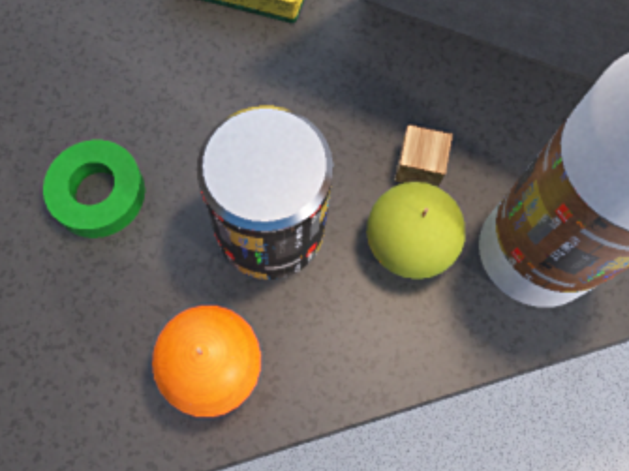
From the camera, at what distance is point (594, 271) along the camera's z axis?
0.371 metres

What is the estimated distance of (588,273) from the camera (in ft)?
1.232

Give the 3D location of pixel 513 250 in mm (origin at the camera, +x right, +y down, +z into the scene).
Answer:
(116, 8, 408)

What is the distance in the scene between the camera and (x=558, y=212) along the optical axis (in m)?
0.341

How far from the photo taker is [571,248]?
35.6 cm

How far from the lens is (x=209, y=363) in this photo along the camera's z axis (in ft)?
1.243

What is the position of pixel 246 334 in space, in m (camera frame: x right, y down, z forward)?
(-0.040, 0.057, 0.397)

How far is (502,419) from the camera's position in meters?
1.303

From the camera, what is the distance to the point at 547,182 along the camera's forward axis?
1.124 feet

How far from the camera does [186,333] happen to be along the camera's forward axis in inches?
15.16

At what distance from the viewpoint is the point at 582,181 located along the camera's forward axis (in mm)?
310
